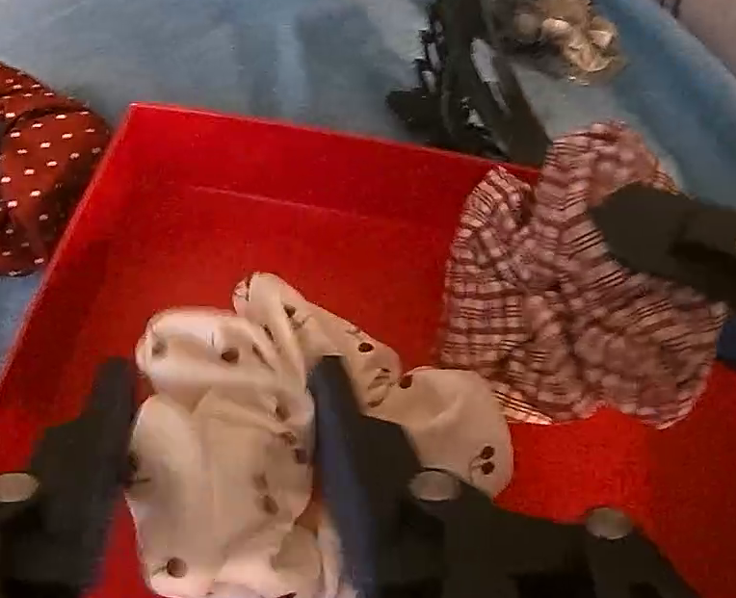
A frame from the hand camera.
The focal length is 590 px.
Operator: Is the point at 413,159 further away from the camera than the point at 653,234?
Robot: yes
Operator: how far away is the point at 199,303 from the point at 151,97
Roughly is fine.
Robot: The distance is about 96 mm.
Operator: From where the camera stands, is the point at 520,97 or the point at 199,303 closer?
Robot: The point at 199,303 is nearer the lens.
